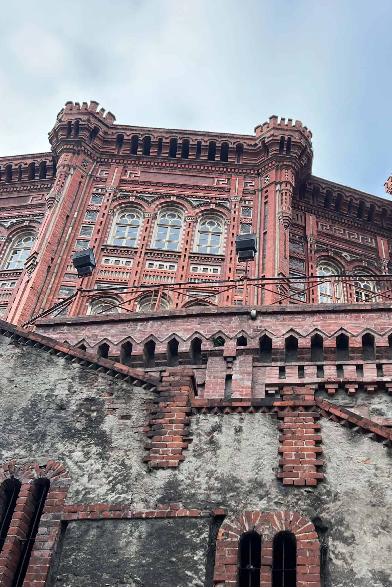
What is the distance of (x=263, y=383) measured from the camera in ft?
49.5

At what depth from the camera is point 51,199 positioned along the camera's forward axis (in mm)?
25752

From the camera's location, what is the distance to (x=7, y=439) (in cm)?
1039

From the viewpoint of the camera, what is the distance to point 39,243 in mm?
24003

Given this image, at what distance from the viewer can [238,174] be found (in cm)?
2744

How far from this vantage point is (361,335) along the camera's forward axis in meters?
15.7

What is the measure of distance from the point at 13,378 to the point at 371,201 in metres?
19.8

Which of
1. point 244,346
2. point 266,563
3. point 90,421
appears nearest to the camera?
point 266,563

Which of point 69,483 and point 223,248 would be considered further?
point 223,248

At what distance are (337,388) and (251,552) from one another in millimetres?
6633

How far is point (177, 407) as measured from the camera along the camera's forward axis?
10.2m

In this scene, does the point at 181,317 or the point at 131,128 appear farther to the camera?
the point at 131,128

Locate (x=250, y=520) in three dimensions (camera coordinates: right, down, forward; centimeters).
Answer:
(63, 263, 879)

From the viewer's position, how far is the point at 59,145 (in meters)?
27.8

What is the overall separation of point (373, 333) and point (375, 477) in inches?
275

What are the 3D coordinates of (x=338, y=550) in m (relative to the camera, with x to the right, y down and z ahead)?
(1.58, 2.86, 8.42)

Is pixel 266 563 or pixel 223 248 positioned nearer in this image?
pixel 266 563

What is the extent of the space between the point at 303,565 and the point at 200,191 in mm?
19831

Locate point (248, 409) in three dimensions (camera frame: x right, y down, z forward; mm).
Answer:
(690, 1525, 9994)

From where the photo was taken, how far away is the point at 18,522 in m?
9.41

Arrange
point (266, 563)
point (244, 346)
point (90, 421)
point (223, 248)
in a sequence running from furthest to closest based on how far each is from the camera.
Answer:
point (223, 248) > point (244, 346) > point (90, 421) > point (266, 563)

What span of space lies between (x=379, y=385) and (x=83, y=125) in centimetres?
1696

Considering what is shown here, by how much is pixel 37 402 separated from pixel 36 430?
51cm
